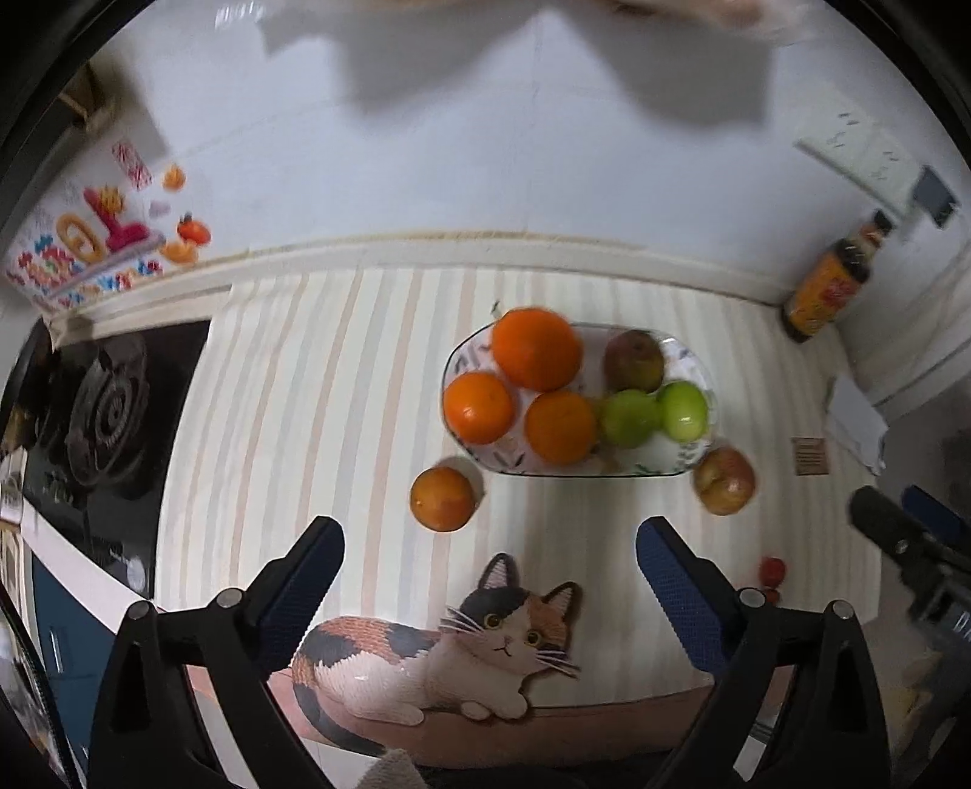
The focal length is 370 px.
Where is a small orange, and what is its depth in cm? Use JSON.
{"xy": [561, 420], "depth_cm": 29.6}
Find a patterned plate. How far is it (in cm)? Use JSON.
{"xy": [510, 456], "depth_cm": 32.9}
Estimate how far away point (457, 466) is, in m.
0.340
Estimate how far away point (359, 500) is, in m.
0.328
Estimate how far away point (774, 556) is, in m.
0.293
